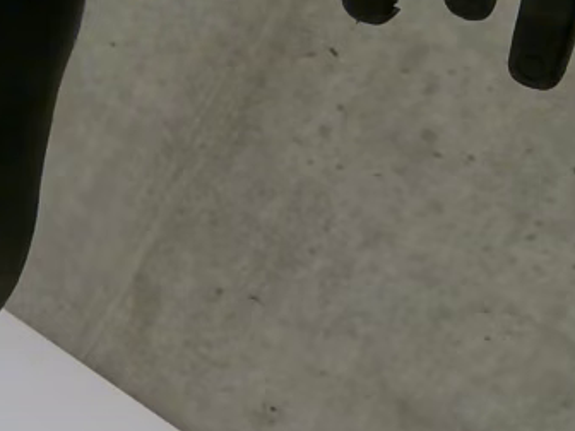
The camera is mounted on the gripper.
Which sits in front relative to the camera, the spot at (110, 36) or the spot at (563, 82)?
The spot at (563, 82).
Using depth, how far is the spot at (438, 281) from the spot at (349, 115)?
18.9 cm.
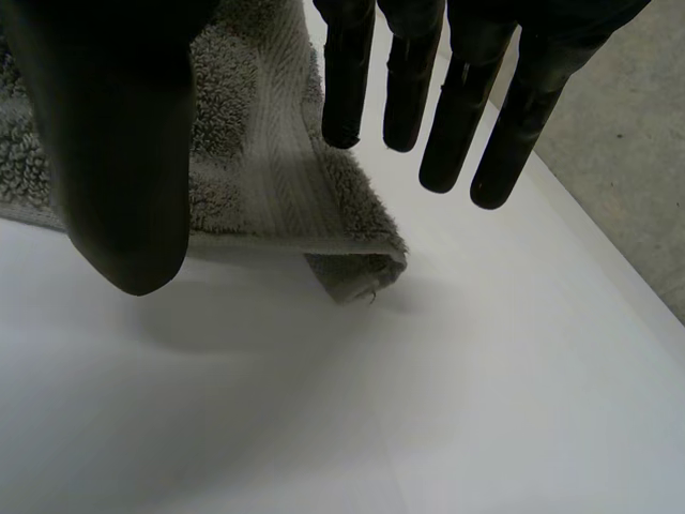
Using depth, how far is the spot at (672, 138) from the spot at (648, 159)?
3.5 cm.
